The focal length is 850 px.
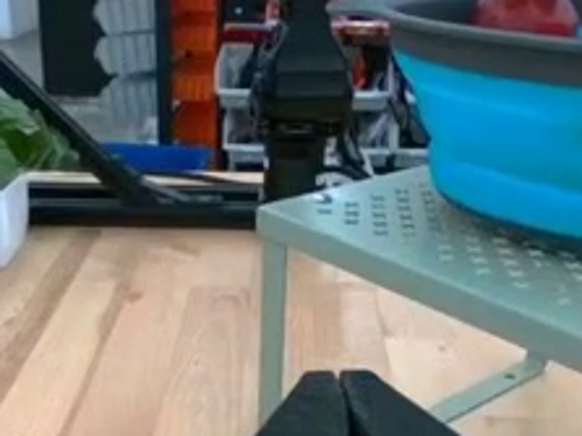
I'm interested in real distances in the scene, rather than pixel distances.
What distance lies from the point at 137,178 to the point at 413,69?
50.1 cm

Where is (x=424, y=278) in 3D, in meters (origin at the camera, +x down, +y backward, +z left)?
(0.021, -0.296, -0.046)

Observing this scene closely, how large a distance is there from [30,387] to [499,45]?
363 millimetres

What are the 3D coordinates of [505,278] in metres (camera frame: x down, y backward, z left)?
(0.021, -0.293, -0.073)

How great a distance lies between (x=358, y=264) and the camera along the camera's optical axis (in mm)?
319

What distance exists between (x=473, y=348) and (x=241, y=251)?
0.780 ft

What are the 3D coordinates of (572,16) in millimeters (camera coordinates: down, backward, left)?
(-89, -388, -125)

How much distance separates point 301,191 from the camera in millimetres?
782

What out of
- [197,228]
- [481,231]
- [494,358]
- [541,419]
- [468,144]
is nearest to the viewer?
[468,144]

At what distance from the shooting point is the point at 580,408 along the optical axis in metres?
0.502

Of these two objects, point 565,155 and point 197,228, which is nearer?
point 565,155

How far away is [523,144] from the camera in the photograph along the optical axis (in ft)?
0.956

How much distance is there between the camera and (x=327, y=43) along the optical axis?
0.727 metres

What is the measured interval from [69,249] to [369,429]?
26.55 inches

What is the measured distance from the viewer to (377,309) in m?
0.629

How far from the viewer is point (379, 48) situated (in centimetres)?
245.4

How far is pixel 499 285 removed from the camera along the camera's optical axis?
0.937 ft

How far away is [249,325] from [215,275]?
0.096 m

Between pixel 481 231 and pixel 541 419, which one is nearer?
pixel 481 231

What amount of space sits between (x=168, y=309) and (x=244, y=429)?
169 millimetres

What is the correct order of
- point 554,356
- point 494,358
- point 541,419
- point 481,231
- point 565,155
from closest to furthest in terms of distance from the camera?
point 554,356
point 565,155
point 481,231
point 541,419
point 494,358

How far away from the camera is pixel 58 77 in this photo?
4.492 m

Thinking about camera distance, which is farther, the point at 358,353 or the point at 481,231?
the point at 358,353
